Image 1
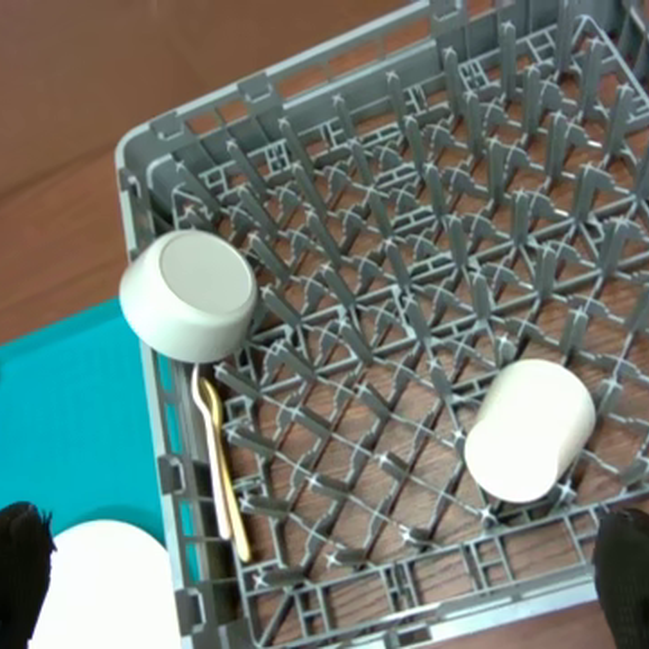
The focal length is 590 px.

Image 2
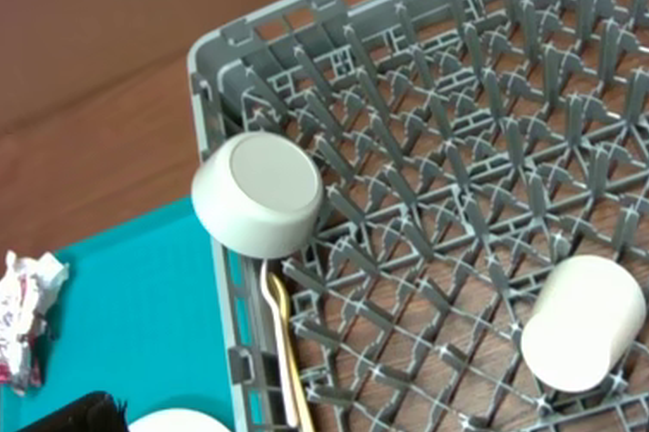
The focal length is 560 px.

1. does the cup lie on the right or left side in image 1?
Right
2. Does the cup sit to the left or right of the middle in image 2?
Right
